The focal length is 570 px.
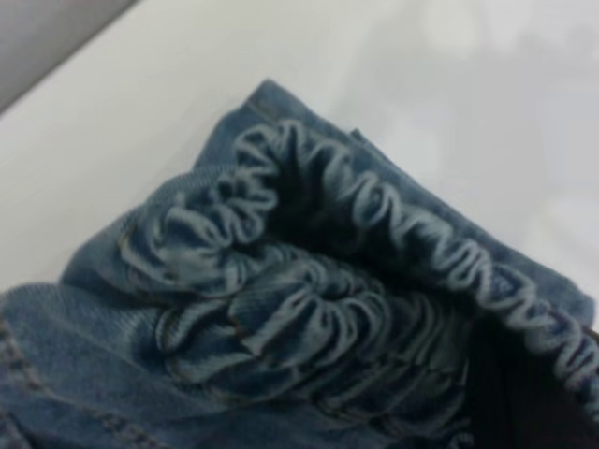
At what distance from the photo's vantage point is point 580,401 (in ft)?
0.309

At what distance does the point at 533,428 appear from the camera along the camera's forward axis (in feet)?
0.281

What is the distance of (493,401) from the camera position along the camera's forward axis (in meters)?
0.095

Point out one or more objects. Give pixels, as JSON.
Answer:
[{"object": "waistband", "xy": [373, 271]}]
